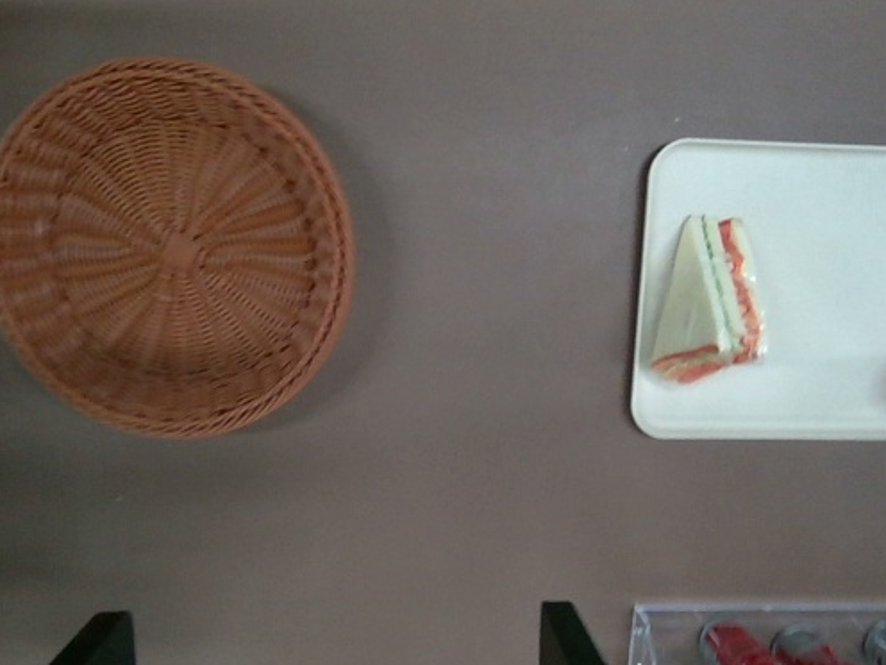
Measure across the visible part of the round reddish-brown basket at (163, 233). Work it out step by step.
Physical size ≈ 29.3 cm
Opposite edges: (164, 59), (164, 435)
Apparent size = 435 − 59 = 376 px
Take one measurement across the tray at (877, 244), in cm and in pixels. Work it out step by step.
Physical size ≈ 26.8 cm
Opposite edges: (818, 438), (823, 144)
Apparent size = √((823 − 818)² + (438 − 144)²) = 294 px
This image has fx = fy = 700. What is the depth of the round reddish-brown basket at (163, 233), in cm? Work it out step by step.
Depth = focal length × physical size ÷ apparent size = 700 × 29.3 ÷ 376 = 54.5 cm
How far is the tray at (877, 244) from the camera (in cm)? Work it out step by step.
Depth = focal length × physical size ÷ apparent size = 700 × 26.8 ÷ 294 = 63.8 cm
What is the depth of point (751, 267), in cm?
58.4
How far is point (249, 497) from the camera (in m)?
0.639
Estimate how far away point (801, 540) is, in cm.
67.6
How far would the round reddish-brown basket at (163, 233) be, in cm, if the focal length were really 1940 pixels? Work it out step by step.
Depth = focal length × physical size ÷ apparent size = 1940 × 29.3 ÷ 376 = 151.2 cm
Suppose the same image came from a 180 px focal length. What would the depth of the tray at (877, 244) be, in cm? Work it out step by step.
Depth = focal length × physical size ÷ apparent size = 180 × 26.8 ÷ 294 = 16.4 cm
